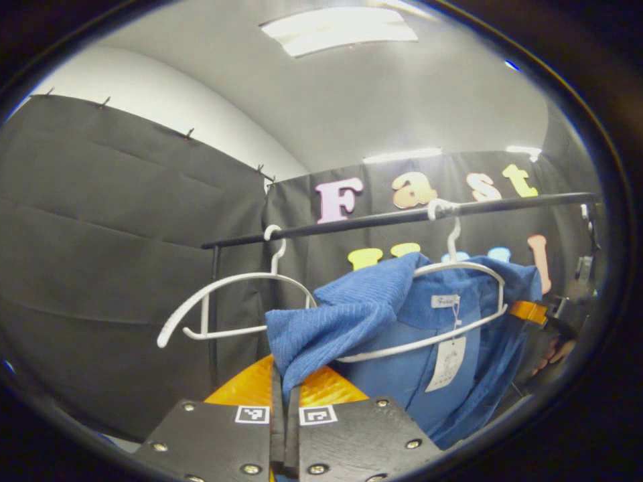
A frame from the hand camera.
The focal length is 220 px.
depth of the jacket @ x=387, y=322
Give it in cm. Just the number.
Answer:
13.7
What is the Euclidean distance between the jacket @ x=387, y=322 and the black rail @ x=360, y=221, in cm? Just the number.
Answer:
19.3
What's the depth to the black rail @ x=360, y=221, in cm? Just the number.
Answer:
30.5
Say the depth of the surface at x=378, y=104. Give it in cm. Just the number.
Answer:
188.8
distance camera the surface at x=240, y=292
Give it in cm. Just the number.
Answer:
95.1
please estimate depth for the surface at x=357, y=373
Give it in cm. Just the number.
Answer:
16.6
